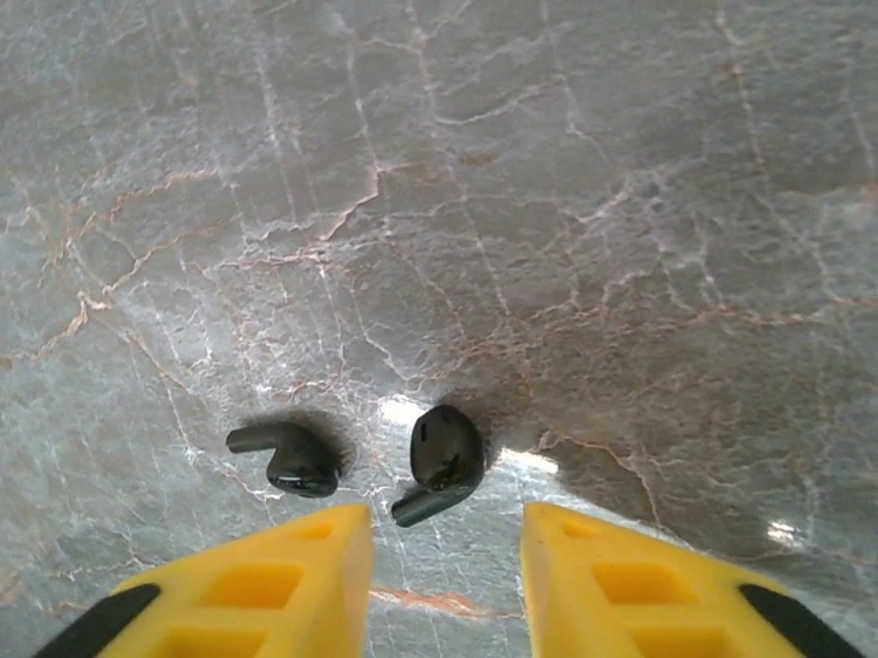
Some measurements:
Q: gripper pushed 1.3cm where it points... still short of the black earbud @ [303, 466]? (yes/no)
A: Yes
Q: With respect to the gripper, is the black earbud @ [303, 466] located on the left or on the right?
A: Compared with the jaws, the black earbud @ [303, 466] is off to the left.
